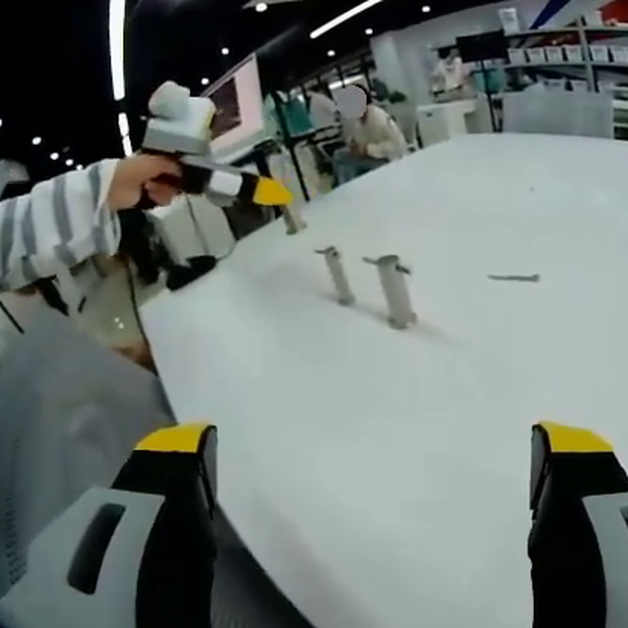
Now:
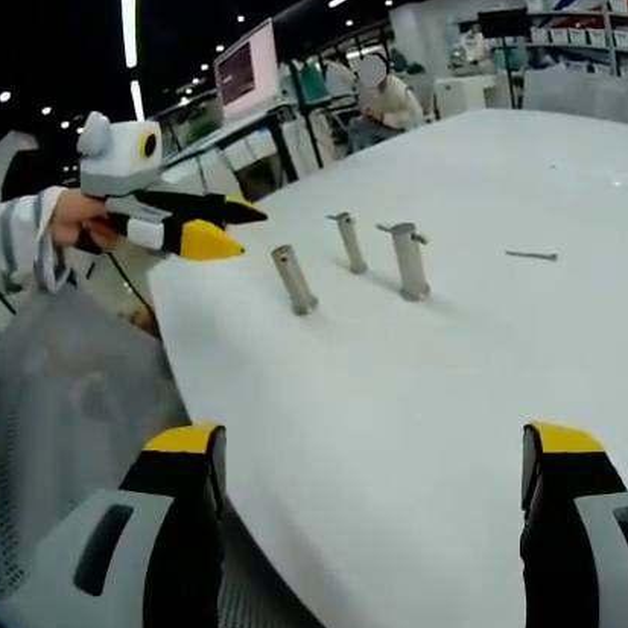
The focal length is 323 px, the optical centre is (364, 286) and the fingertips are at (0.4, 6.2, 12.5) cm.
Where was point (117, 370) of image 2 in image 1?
[113, 401]
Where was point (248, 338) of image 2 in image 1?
[241, 367]
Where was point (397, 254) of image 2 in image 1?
[383, 285]
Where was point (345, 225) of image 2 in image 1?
[332, 259]
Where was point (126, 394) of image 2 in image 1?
[123, 425]
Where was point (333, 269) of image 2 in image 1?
[322, 302]
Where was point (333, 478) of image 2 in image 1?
[328, 493]
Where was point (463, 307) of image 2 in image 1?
[449, 333]
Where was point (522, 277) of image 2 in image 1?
[505, 299]
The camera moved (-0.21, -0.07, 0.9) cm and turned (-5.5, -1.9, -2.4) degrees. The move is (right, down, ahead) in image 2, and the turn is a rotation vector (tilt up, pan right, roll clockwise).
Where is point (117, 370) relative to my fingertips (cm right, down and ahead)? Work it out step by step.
Match in image 1: (113, 401)
Lens distortion: too large to triangulate
Depth ≈ 23.0 cm
Right of the camera ≈ -23.1 cm
Down from the camera ≈ 7.8 cm
From the fingertips = (right, down, depth) − fingertips = (-23.1, 7.8, 23.0) − (0.4, 6.2, 12.5) = (-23.5, 1.6, 10.5) cm
If I closed now, would that point be between the fingertips? no
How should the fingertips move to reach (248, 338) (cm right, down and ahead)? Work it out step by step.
Match in image 1: (241, 367)
Lens distortion: small
Without the rotation = (241, 367) rotated by (5.5, 1.9, 2.4) degrees = (253, 329)
Shift in y = 329 − 338 = -9 px, too small to triangulate
Depth ≈ 28.9 cm
Right of the camera ≈ -10.9 cm
Down from the camera ≈ 4.9 cm
From the fingertips = (right, down, depth) − fingertips = (-10.9, 4.9, 28.9) − (0.4, 6.2, 12.5) = (-11.3, -1.3, 16.4) cm
If I closed now, would that point be between the fingertips? no
